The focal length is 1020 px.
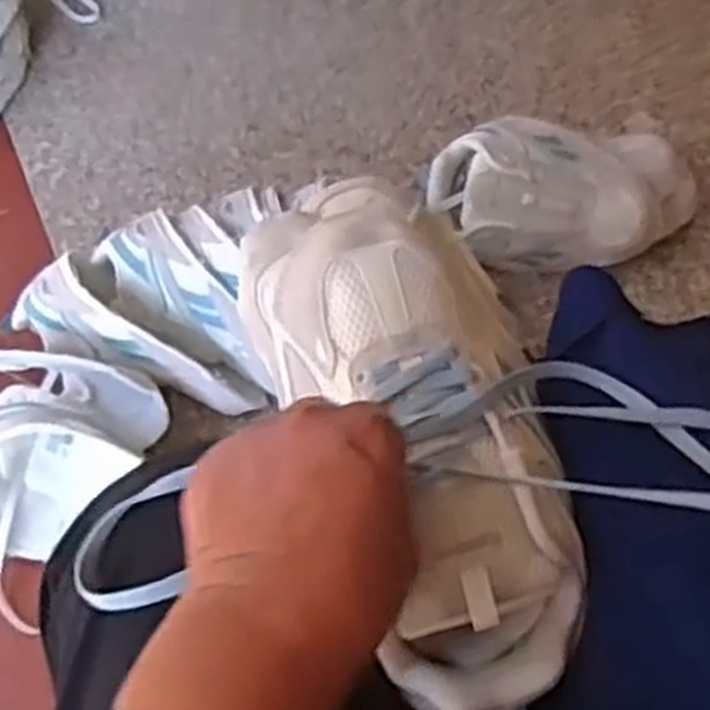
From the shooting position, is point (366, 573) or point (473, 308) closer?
point (366, 573)

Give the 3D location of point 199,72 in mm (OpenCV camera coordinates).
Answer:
(-172, -314, 1139)

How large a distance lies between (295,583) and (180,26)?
976 millimetres

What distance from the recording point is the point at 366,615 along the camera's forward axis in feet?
1.123

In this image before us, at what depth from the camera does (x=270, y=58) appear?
115.4 centimetres

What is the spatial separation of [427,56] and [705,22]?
1.128 ft

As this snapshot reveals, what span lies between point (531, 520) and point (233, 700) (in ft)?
0.531

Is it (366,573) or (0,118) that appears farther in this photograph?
(0,118)

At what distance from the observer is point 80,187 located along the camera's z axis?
1.089m

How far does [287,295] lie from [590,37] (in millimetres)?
801

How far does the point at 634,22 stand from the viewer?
1.145 meters

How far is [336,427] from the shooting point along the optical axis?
35.7cm

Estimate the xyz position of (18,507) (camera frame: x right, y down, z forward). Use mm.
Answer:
(-280, 126, 912)

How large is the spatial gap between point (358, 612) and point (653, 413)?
7.43 inches

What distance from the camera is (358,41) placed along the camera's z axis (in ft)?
3.797

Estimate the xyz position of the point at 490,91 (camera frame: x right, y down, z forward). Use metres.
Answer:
(0.152, -0.297, 1.123)

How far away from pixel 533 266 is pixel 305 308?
560mm

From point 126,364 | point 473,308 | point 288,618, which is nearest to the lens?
point 288,618

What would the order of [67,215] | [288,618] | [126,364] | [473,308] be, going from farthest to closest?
[67,215] > [126,364] > [473,308] > [288,618]

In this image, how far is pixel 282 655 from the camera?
32.0 cm

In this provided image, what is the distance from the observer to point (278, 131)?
1.110 meters

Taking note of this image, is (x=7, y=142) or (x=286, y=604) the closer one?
(x=286, y=604)

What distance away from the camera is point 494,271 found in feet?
3.277
